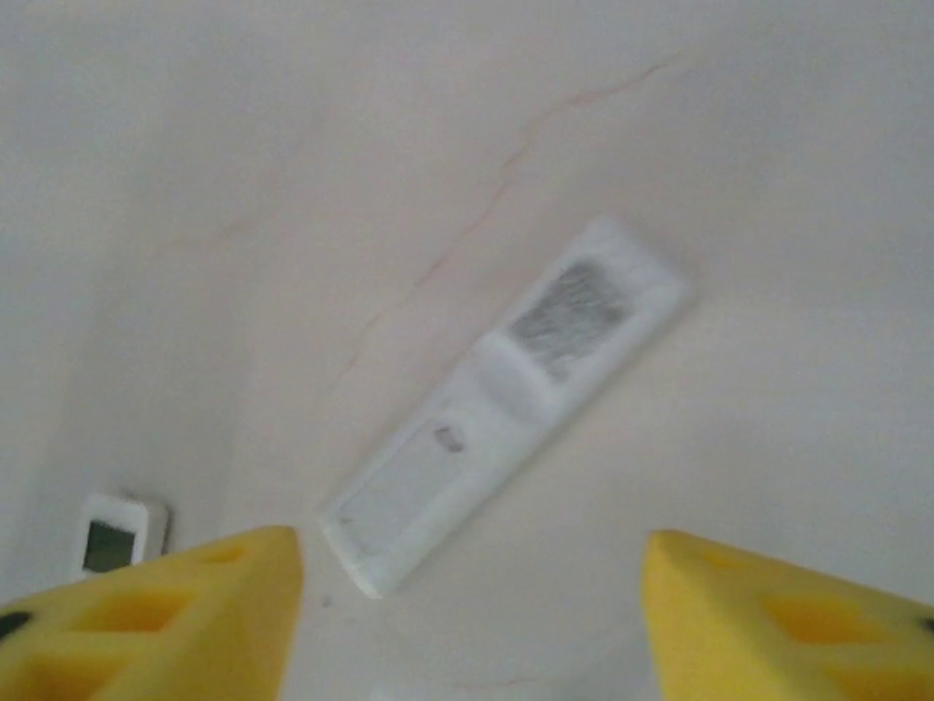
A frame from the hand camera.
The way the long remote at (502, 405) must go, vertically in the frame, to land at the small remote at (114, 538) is down.
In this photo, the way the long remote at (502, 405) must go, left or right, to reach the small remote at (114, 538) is left.
